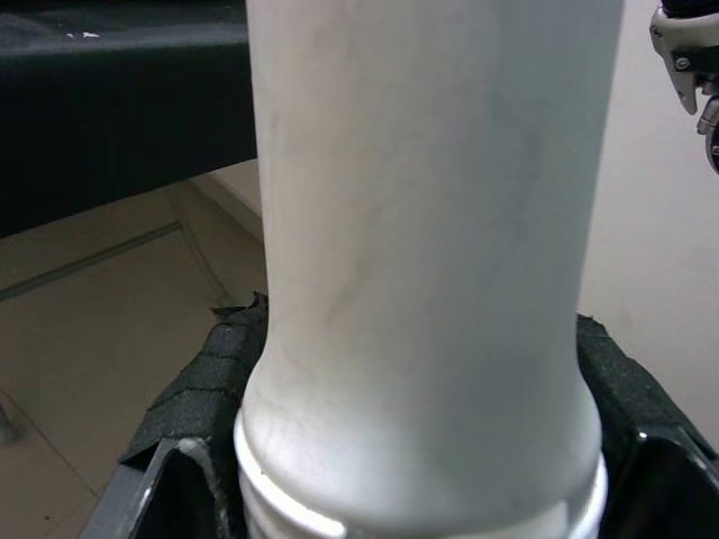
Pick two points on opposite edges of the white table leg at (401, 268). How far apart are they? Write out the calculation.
Physical size ~ 4.5 cm
Opposite edges: (266, 264), (581, 274)
Apparent size = sqrt((581 - 266)**2 + (274 - 264)**2) = 315 px
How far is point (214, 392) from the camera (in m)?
0.07
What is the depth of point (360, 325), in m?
0.06
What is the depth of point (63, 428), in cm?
80.8
